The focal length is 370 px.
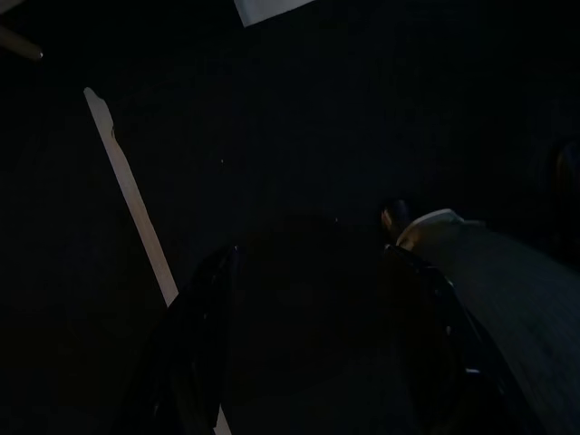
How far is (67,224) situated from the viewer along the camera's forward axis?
0.613m

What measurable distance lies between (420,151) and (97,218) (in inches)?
20.50

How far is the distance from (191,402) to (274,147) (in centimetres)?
51.9

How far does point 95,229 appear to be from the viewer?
1.989ft

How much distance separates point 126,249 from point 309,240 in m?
0.300

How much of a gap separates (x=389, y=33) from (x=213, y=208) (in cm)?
36.8

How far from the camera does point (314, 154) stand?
0.566 m

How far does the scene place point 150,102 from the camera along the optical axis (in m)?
0.574

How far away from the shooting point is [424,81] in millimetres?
530

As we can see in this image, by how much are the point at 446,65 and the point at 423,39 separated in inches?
1.94

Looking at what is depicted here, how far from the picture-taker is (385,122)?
547mm

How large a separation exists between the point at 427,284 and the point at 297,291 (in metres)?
0.515

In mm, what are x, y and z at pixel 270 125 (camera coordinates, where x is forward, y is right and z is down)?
(566, -36, -139)

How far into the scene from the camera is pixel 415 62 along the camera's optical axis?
52.9cm

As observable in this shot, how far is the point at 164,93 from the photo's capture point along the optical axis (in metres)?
0.571

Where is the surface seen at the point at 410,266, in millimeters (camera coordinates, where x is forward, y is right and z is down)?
(90, 28, 12)

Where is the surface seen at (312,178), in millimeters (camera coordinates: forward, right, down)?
(570, 28, -58)

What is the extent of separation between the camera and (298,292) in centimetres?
58.6
